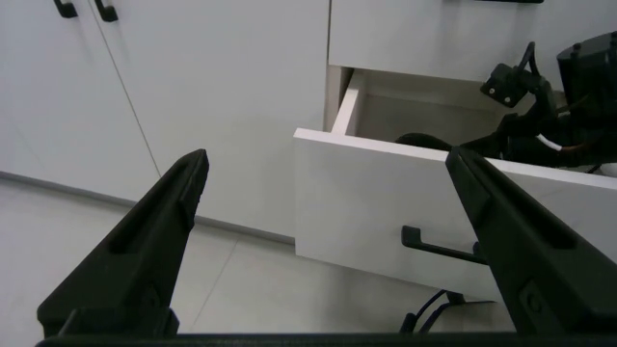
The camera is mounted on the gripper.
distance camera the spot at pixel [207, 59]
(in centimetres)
Looks like 48.9 cm.
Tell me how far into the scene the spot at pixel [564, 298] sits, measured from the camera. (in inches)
Close to 2.8 in.
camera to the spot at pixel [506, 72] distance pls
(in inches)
Approximately 12.8 in.
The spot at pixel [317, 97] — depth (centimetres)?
Somewhere near 48.2 cm.
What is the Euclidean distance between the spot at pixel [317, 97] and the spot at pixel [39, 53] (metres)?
approx 0.530 m
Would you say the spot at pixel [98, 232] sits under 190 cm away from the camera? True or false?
true
